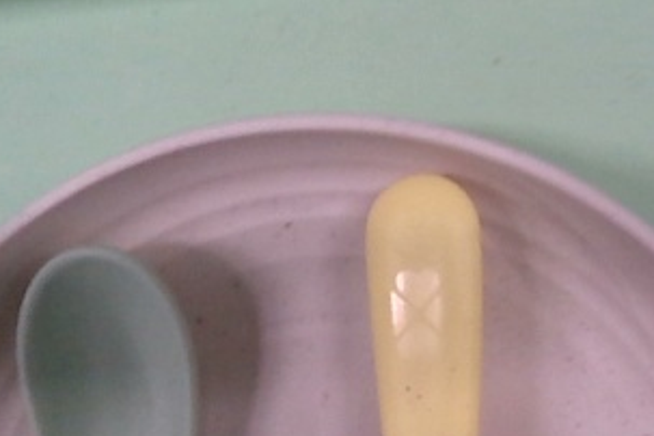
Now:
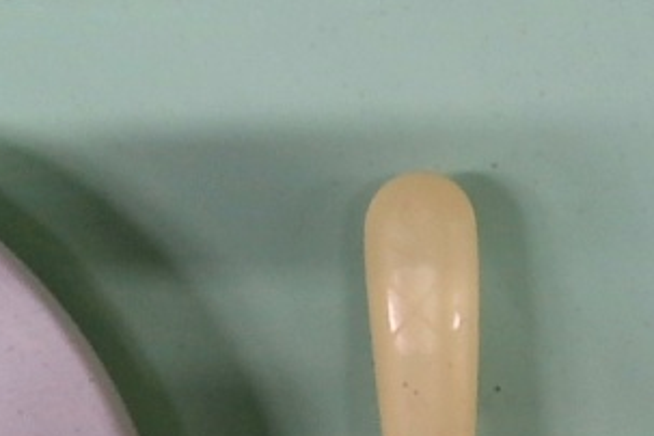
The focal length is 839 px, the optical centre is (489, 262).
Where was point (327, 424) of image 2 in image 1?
out of view
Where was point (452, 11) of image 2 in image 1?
out of view
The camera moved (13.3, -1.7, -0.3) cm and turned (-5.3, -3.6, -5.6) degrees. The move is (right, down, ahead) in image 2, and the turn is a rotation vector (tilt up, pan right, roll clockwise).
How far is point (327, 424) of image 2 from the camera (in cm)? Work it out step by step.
Same point in image 1: out of view, so can't triangulate
Depth ≈ 17.5 cm
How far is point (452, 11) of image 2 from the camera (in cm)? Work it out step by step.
Same point in image 1: out of view, so can't triangulate
Depth ≈ 16.1 cm
